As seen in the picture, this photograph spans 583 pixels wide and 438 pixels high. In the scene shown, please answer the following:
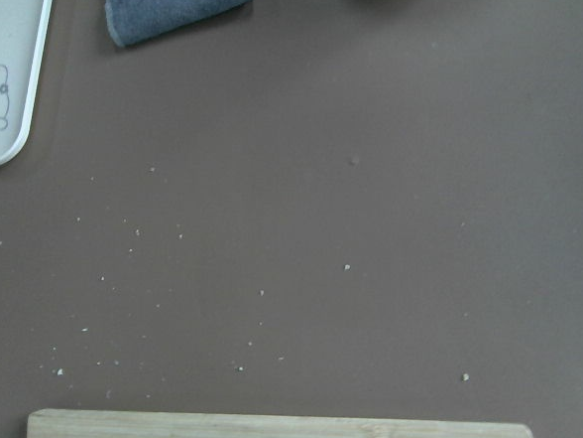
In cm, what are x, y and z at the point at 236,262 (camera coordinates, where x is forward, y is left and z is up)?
(33.1, 4.0, -3.1)

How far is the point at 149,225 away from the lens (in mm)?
352

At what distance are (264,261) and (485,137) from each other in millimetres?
173

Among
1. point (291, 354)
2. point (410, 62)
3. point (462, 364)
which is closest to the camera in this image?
point (462, 364)

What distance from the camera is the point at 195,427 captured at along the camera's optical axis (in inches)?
11.96

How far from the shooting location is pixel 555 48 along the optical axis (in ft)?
1.015

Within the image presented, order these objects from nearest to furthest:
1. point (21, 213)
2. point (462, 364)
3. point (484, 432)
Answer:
1. point (484, 432)
2. point (462, 364)
3. point (21, 213)

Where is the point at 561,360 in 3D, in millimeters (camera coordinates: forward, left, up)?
(272, -162, -85)

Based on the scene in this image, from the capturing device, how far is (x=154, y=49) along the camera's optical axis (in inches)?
15.06

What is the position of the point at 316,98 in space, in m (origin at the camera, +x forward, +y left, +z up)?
(0.341, -0.019, 0.089)

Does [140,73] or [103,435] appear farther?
[140,73]

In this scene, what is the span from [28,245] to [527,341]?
37.4 cm

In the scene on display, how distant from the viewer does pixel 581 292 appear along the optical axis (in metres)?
0.277

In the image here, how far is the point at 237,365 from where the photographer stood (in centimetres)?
31.6

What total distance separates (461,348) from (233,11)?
305 millimetres

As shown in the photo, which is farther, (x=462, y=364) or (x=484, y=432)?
(x=462, y=364)

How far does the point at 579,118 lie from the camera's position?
297 mm

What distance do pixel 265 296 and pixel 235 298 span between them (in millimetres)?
22

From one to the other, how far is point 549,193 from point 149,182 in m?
0.285

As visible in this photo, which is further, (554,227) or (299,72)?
(299,72)

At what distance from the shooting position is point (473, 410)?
0.912ft

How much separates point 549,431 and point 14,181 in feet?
1.423

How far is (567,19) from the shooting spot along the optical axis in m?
0.311
